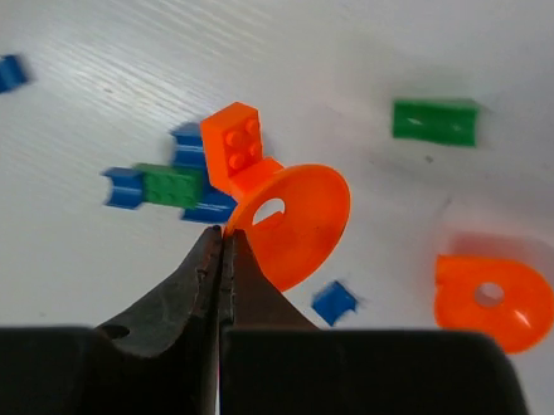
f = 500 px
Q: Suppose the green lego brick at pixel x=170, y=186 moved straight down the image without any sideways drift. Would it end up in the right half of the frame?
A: no
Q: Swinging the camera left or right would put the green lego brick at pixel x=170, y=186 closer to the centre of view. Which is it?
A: left
